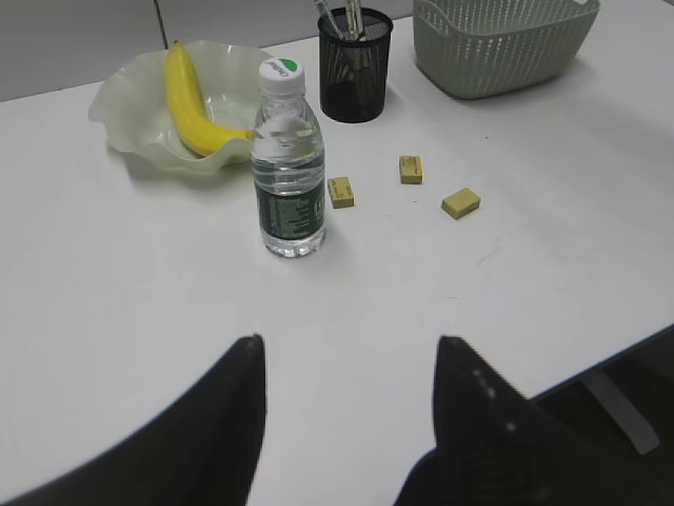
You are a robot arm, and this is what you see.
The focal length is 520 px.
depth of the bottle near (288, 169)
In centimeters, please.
It's roughly 38.0 cm from the lens.
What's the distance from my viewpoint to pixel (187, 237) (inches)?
Pixel (187, 237) sits about 18.6 in away.
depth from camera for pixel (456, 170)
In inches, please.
About 21.4 in.
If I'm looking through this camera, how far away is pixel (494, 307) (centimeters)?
42.4 cm from the camera.
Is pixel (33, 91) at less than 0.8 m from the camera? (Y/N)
Y
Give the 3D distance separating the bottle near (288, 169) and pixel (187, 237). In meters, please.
0.146 m
